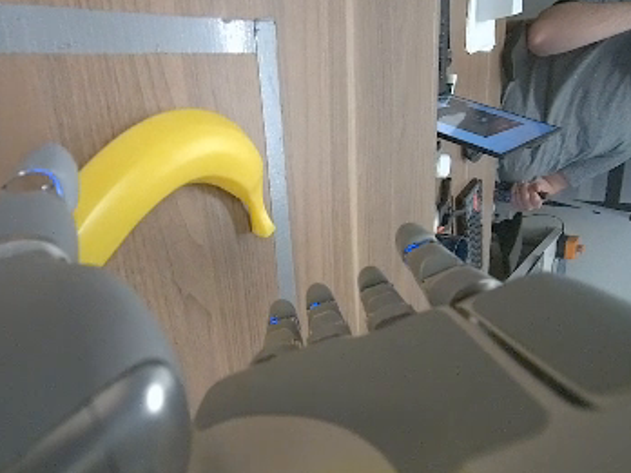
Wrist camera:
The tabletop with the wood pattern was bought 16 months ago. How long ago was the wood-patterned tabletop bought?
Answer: 16 months ago
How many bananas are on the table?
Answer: One
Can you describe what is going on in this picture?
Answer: A grey robotic hand reaches over a wood-patterned table marked with silver tape, where a yellow banana lies. To the right, a person in a grey top is beside a desk with a screen on it. The background appears turned on its side.
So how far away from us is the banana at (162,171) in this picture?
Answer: It's 181 mm away.
